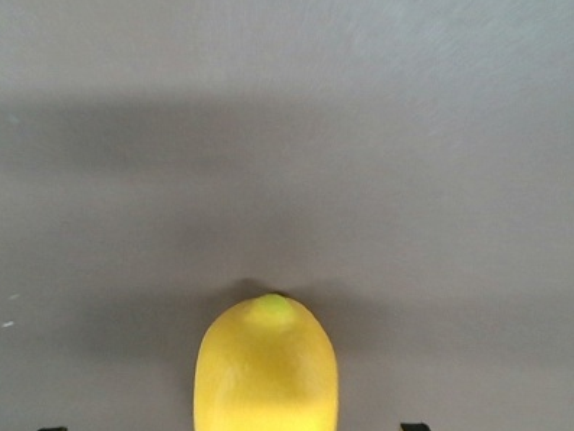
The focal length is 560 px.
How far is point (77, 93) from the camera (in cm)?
23.4
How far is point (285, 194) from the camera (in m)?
0.242
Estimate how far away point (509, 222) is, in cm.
24.0
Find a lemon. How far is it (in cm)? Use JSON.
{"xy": [265, 381], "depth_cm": 20.8}
